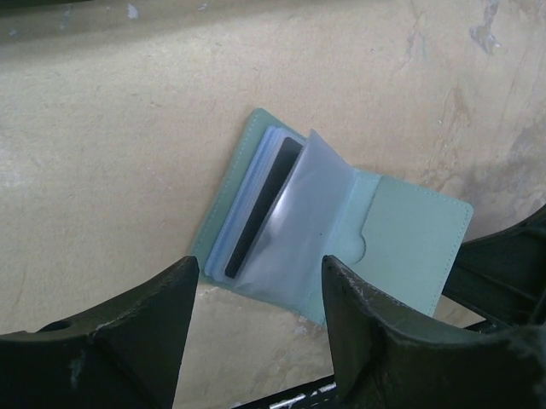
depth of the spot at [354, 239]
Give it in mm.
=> 210 millimeters.
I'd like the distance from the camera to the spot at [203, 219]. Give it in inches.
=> 7 inches.
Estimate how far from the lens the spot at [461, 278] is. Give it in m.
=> 0.22 meters.
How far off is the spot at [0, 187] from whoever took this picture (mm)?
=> 151 millimeters.
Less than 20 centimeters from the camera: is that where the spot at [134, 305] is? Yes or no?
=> Yes.
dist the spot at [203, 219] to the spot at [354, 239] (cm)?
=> 9 centimeters.
